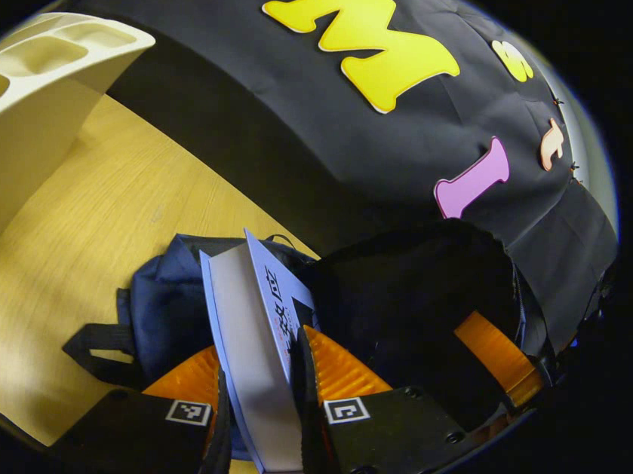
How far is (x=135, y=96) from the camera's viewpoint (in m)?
0.269

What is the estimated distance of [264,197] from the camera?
1.620ft

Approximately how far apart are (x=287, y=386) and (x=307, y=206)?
1.480 feet

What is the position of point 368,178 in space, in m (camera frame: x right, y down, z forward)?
(0.111, -0.134, 0.475)

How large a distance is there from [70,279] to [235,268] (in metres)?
0.156

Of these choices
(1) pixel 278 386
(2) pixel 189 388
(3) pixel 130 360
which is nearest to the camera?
(2) pixel 189 388

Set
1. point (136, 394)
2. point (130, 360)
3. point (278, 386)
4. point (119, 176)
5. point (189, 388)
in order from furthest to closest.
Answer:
point (119, 176) → point (130, 360) → point (278, 386) → point (189, 388) → point (136, 394)

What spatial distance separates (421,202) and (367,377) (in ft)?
1.668

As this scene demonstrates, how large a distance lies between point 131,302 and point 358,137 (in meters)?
0.456

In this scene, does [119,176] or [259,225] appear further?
[259,225]

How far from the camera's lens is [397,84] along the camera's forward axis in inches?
13.92

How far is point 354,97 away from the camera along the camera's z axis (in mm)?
367

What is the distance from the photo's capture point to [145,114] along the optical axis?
1.012 feet

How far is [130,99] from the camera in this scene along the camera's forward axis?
0.272 meters

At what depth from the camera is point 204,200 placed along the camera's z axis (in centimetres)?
35.8

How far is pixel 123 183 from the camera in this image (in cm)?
22.0

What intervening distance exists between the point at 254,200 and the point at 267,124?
192mm

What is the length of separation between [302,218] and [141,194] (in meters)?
0.354

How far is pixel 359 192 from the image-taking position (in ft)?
1.619

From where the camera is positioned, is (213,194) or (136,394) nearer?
(136,394)

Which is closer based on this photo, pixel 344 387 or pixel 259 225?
pixel 344 387

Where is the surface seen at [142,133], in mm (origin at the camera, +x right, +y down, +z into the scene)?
(-289, -213, 295)

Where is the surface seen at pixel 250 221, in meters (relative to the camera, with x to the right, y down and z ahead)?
(-0.127, -0.033, 0.445)
